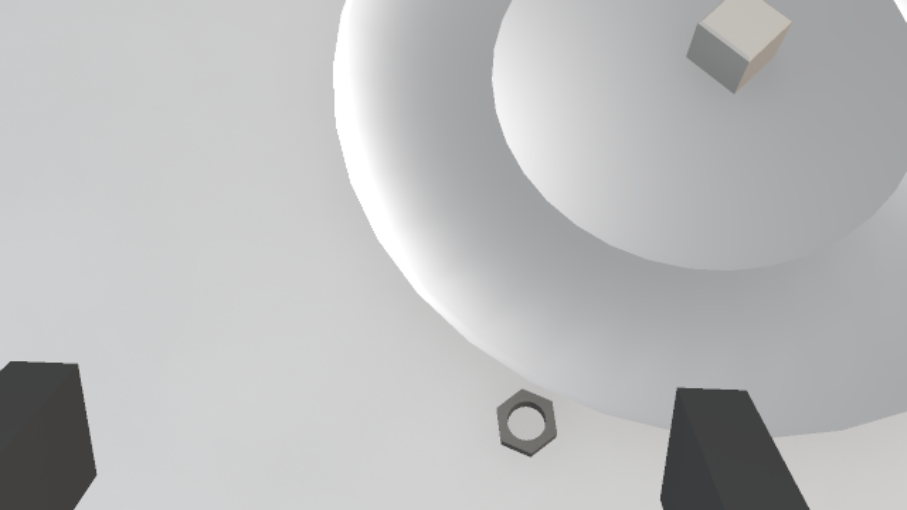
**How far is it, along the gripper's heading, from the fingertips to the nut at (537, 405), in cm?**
The approach-axis offset between the TCP and the nut at (537, 405) is 12.5cm.

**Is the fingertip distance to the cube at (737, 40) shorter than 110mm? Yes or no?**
No.

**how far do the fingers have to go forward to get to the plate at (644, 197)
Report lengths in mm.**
Along the gripper's pointing direction, the plate at (644, 197) lies ahead of the fingertips by 172mm.

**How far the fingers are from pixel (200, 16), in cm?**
The straight-line distance between the gripper tips and pixel (200, 16) is 24.9cm.

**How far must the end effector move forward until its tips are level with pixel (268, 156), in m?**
Along the tool axis, pixel (268, 156) sits beyond the tool tip by 0.191m.

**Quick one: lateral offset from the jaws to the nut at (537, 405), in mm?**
The lateral shift required before the jaws line up with the nut at (537, 405) is 29mm right.

